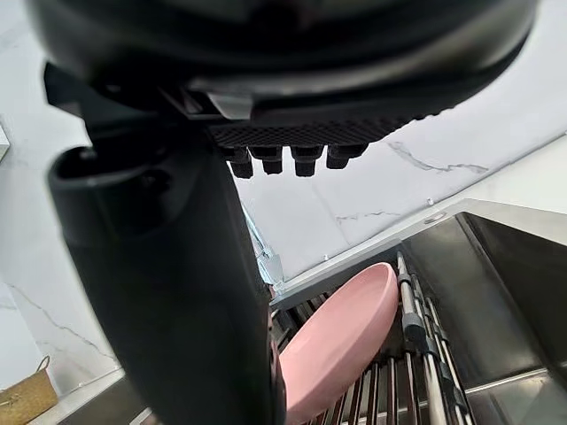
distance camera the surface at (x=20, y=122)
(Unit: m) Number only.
0.799
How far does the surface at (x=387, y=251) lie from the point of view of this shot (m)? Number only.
0.324
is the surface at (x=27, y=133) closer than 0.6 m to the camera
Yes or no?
no
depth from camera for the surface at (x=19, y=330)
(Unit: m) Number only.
0.911
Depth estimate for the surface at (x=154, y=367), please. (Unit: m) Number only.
0.060
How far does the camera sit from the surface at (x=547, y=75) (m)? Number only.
0.381
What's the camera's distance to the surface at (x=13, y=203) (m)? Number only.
0.861
